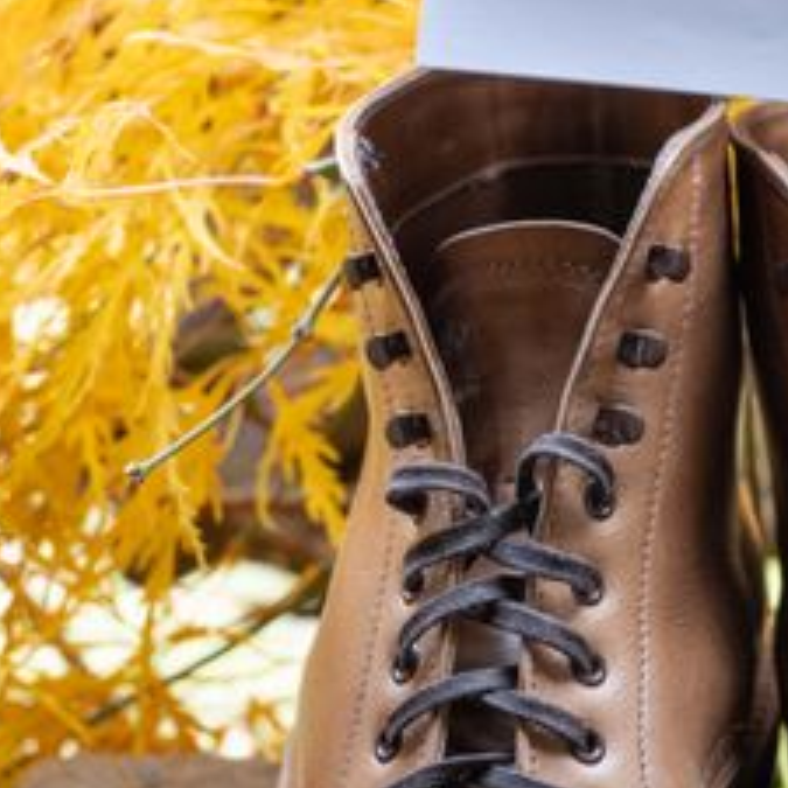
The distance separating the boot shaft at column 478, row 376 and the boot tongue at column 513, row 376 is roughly 0.008 m.
